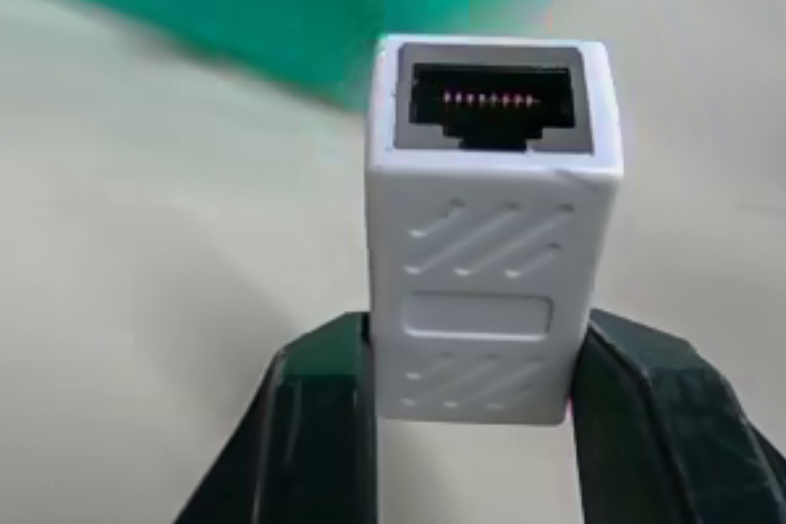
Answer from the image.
Query: Give your best guess for how wide the coupler @ (493, 229) is.
Result: 0.8 in
Query: distance from camera to the coupler @ (493, 229)?
A) 7.0 in
B) 5.0 in
C) 3.5 in
Result: C
Query: How long is the coupler @ (493, 229)?
A) 1.5 in
B) 1.0 in
Result: A
